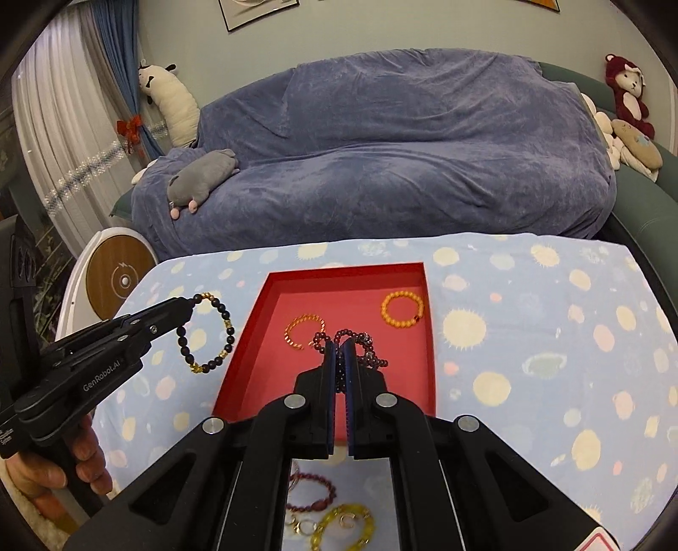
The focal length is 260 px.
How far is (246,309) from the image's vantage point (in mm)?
437

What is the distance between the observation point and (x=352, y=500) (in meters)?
0.201

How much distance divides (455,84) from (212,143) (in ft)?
4.667

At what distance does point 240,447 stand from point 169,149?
6.874ft

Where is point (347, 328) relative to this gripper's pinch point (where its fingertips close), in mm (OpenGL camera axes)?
(9, -23, -234)

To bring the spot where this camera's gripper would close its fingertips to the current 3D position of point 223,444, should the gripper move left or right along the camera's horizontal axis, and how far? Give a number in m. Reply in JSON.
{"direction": "left", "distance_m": 0.034}

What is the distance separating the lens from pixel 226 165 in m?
1.174

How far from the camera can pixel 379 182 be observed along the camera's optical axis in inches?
32.80

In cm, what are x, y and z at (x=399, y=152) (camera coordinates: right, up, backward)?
(22.8, 51.1, -90.5)

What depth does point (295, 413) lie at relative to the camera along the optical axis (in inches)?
2.85

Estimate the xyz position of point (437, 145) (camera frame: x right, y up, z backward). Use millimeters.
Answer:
(411, 592, -943)

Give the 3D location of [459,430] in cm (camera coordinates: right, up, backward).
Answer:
(3.5, -4.3, -6.3)

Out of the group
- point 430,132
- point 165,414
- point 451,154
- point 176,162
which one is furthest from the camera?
point 176,162

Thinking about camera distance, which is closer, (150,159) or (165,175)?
(165,175)

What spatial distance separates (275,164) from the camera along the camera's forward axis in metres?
1.208

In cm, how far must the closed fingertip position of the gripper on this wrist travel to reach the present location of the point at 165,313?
11.9

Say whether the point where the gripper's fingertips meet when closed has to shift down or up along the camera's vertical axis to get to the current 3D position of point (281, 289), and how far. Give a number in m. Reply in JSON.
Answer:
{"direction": "up", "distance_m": 0.030}

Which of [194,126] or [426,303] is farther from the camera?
[194,126]

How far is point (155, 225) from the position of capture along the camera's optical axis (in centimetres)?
106.4

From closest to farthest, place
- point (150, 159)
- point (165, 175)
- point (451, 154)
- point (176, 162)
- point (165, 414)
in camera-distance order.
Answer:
1. point (165, 414)
2. point (451, 154)
3. point (165, 175)
4. point (176, 162)
5. point (150, 159)

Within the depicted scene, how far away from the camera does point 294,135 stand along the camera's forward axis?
1175 millimetres

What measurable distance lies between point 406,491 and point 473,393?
0.857 ft

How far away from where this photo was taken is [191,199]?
1.028m

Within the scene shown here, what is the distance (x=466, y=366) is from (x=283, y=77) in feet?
5.140

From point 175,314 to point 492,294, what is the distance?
387 millimetres

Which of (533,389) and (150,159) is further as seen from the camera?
(150,159)

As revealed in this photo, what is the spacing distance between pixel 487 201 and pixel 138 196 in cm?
156.2
